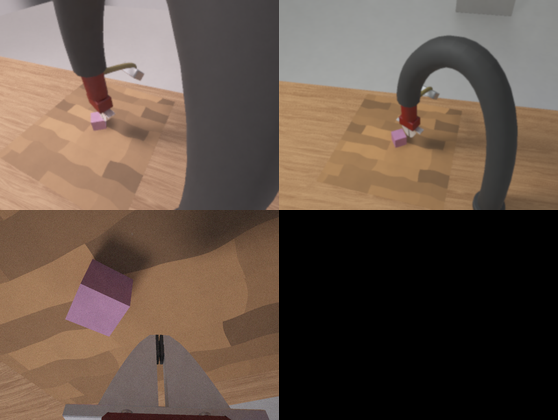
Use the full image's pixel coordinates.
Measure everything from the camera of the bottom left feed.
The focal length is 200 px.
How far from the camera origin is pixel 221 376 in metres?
0.284

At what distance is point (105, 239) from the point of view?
16.1 cm

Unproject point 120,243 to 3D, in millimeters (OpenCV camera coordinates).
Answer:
(-16, -59, 162)

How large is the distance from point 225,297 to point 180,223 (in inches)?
3.38

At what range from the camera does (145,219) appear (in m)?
0.150

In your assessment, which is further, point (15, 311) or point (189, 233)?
point (15, 311)

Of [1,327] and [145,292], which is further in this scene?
[1,327]

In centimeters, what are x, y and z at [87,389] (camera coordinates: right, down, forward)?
(-8.5, 12.1, 32.2)

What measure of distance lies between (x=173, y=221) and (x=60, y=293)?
4.95 inches

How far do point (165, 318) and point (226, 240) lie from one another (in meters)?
0.095

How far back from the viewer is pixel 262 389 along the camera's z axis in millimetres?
304

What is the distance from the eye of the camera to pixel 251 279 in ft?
0.589

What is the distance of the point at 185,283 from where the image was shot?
0.185 metres

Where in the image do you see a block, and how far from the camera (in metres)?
(101, 299), 0.150 metres

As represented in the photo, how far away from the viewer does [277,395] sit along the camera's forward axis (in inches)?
12.39

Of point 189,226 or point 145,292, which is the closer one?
point 189,226

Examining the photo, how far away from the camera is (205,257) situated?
6.60 inches

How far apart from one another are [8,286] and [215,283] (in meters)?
0.201
